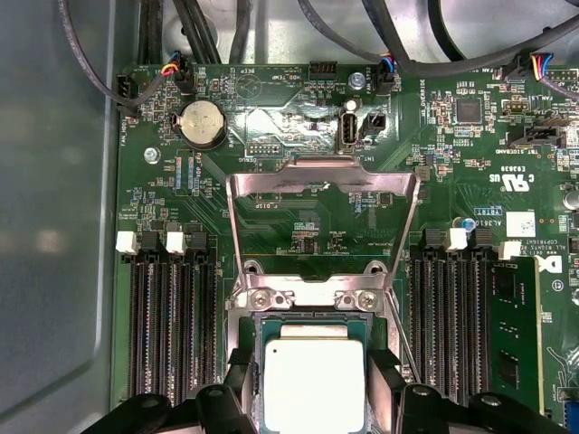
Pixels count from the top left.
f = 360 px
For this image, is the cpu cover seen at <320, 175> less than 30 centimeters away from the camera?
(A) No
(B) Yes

B

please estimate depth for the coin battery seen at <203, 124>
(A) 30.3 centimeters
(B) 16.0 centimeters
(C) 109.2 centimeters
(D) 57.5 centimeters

B

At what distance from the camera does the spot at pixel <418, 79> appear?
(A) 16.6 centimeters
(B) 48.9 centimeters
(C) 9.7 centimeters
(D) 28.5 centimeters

A

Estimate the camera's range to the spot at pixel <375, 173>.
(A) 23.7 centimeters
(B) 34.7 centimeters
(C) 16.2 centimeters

C

